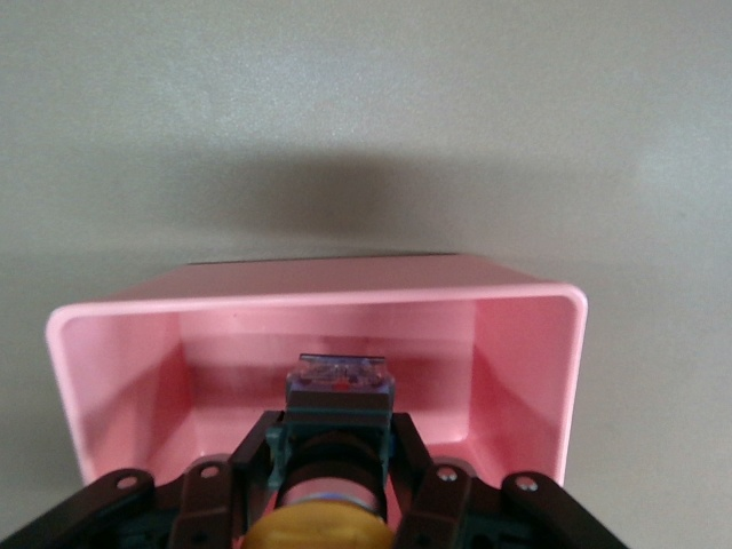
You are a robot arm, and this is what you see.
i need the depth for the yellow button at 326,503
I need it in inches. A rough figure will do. approximately 4 in
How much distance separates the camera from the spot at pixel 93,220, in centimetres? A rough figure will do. approximately 18 cm
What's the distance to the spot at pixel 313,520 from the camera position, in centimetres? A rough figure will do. approximately 9 cm
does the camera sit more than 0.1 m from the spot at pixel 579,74 yes
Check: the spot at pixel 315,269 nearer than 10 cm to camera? no
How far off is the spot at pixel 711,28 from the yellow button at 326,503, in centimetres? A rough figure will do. approximately 23 cm
